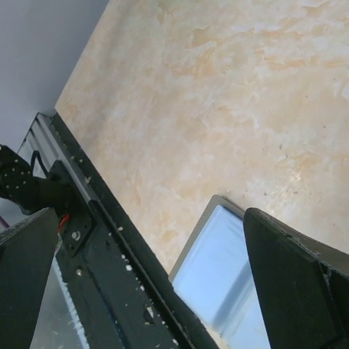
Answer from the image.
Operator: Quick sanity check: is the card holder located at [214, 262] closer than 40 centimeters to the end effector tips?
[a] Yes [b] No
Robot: [a] Yes
